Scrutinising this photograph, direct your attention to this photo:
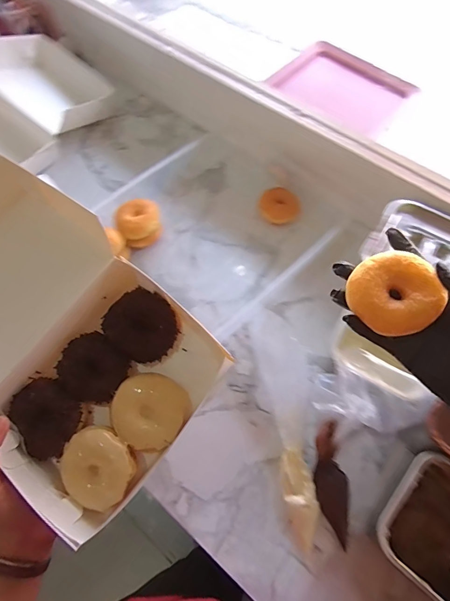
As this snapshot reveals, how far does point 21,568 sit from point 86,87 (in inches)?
33.29

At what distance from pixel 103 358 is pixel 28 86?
651 millimetres

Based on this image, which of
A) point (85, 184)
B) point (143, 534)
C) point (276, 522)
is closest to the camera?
point (276, 522)

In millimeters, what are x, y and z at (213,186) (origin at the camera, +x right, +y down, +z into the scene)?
(-21, -205, 667)

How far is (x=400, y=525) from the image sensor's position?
1.336 feet

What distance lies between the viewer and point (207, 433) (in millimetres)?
488

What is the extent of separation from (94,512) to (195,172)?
0.531 metres

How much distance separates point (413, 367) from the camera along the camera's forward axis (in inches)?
12.30

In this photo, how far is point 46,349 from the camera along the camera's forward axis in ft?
1.161

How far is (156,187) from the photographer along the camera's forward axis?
62.8 cm

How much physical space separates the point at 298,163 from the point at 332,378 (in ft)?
1.151

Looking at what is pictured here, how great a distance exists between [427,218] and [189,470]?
1.485 feet

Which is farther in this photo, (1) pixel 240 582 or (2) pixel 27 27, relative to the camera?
(2) pixel 27 27

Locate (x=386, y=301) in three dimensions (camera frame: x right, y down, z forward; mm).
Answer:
(129, 1, 295)

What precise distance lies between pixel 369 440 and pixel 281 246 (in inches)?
12.09

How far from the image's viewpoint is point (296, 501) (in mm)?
434

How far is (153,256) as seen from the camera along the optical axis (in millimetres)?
599

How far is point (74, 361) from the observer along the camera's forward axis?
1.155 ft

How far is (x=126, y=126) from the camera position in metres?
0.709

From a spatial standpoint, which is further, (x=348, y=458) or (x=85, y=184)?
(x=85, y=184)

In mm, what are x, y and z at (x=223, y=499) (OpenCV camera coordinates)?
(-1, 241, 450)

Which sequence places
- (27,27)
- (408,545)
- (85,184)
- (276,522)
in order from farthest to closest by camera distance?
(27,27) → (85,184) → (276,522) → (408,545)

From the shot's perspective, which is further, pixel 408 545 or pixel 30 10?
pixel 30 10
